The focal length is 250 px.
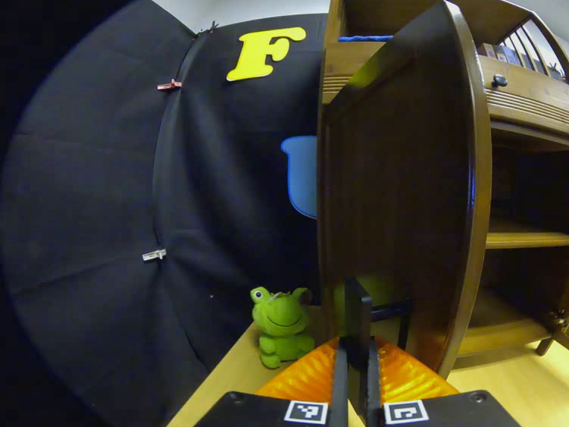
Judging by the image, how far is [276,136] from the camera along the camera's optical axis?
620 millimetres

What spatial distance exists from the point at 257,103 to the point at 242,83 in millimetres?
112

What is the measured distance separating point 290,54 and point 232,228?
0.61 meters

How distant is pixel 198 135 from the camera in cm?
68.3

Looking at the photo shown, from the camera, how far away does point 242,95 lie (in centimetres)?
64.2

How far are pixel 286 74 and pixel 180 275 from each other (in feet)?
2.54

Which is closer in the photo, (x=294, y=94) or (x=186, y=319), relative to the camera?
(x=294, y=94)

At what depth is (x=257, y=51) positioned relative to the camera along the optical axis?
619mm

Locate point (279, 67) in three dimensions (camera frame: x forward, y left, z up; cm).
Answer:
(60.2, 5.1, 48.6)

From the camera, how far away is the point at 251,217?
662 mm

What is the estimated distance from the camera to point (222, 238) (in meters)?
0.69

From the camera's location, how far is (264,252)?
0.66 meters

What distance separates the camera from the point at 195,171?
697 mm

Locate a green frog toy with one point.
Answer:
(282, 324)

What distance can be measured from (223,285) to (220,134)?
0.50m

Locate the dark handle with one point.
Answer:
(359, 309)
